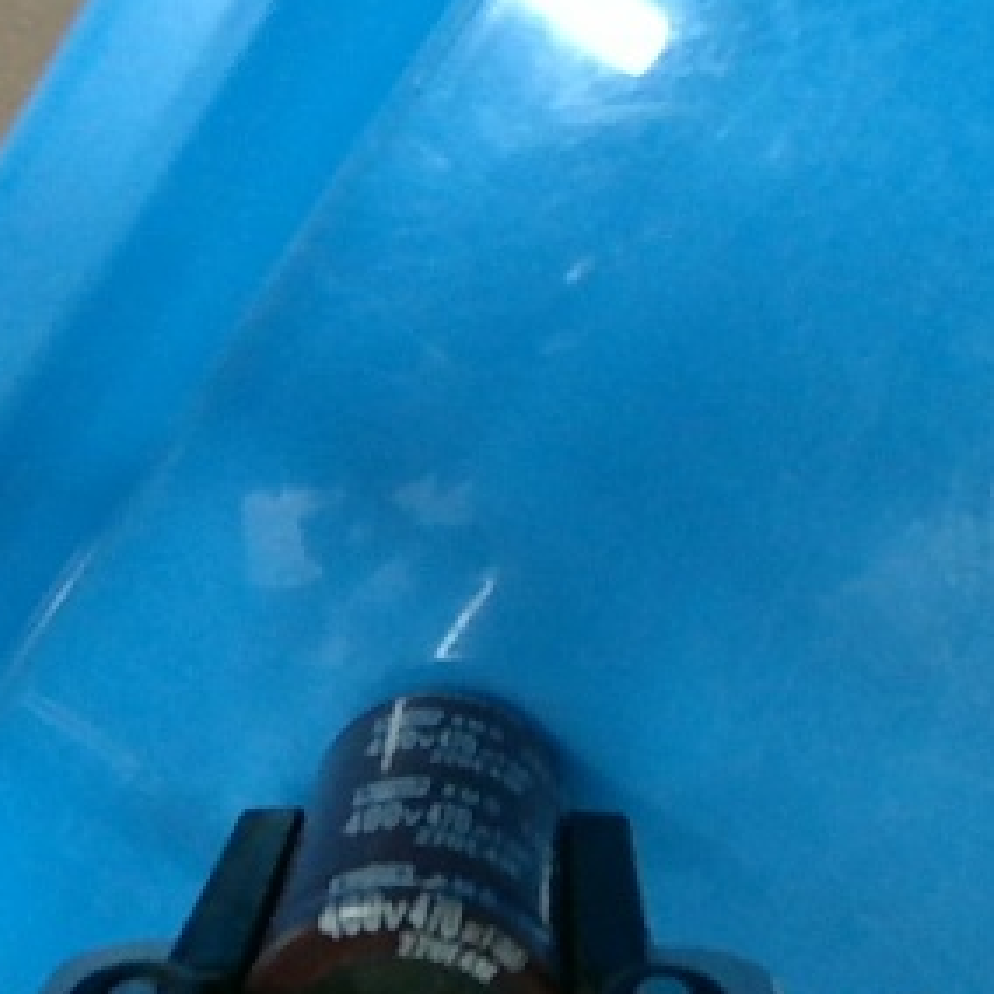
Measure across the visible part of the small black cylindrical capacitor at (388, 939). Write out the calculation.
Real size ≈ 2.5 cm
Opposite edges: (267, 939), (554, 939)
Size in pixels = 554 - 267 = 287 px
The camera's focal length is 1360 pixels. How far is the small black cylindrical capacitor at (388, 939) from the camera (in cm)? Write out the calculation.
Distance = focal length · real size / size in pixels = 1360 · 2.5 / 287 = 11.8 cm
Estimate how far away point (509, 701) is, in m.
0.163
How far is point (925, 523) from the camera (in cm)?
15.4
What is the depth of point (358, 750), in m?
0.146
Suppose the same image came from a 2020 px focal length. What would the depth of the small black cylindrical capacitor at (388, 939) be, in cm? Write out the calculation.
Distance = focal length · real size / size in pixels = 2020 · 2.5 / 287 = 17.6 cm
